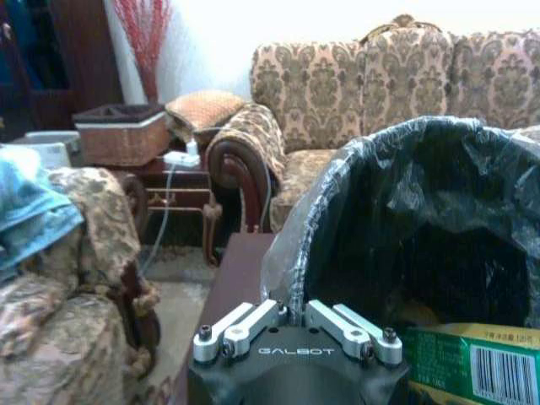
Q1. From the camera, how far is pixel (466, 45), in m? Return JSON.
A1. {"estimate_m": 1.65}

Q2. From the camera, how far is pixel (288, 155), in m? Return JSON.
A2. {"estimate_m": 1.80}

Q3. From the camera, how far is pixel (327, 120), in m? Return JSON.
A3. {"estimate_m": 1.80}

